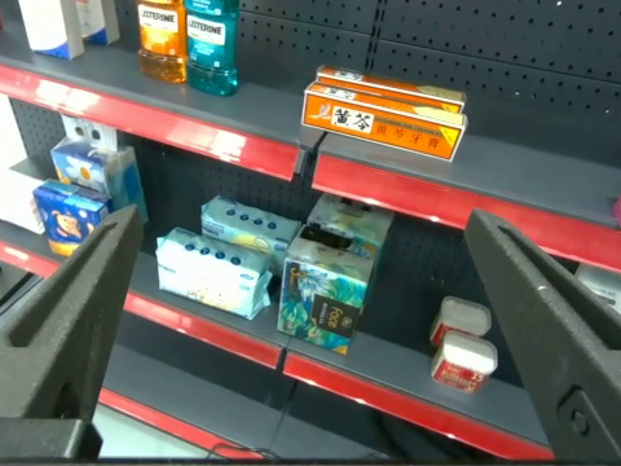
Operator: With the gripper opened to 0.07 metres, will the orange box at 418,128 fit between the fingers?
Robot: yes
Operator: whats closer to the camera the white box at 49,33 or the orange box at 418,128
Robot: orange box
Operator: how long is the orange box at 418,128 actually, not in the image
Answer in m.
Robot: 0.186
